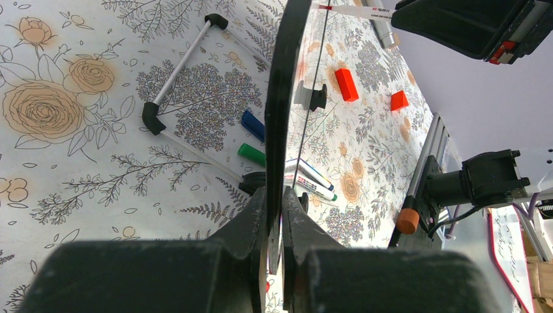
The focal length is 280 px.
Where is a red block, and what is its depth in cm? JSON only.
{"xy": [348, 89], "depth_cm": 43.1}
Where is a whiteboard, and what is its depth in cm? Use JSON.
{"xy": [505, 236], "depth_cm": 86.9}
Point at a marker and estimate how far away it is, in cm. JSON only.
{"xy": [313, 188], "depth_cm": 31.6}
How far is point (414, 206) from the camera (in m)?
0.48
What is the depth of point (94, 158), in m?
0.18
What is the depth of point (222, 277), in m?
0.04
